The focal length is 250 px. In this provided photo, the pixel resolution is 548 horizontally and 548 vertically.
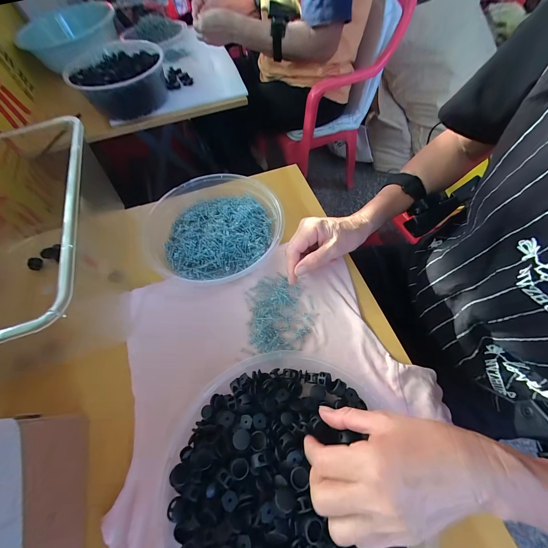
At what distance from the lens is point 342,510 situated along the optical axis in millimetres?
174

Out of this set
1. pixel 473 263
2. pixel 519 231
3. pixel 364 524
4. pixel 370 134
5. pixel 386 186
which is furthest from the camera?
pixel 370 134

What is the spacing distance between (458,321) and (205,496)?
331 mm

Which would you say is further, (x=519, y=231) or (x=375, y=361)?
(x=375, y=361)

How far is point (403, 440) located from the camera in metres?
0.18

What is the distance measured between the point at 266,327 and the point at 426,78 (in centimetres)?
105.8

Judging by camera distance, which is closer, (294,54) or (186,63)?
(294,54)

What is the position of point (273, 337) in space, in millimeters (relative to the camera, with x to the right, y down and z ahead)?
(-1, 79, 310)

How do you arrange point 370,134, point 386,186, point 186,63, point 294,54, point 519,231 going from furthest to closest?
point 370,134 → point 186,63 → point 294,54 → point 386,186 → point 519,231

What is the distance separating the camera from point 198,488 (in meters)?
0.23

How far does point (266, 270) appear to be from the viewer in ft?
1.19

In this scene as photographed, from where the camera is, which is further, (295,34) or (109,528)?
(295,34)

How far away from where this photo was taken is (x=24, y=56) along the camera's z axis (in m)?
0.69

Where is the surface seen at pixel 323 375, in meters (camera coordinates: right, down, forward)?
(0.054, 0.111, 0.269)

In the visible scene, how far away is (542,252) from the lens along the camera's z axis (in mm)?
200

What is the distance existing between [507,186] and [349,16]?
2.024ft

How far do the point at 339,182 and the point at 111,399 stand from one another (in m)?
1.17

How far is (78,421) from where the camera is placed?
0.869ft

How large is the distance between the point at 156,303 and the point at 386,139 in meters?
1.14

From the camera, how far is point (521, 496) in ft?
0.57

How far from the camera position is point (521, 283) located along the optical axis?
0.21 meters

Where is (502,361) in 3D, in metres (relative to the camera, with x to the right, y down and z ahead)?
(0.288, 0.111, 0.310)

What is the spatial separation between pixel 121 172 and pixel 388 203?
0.97 metres
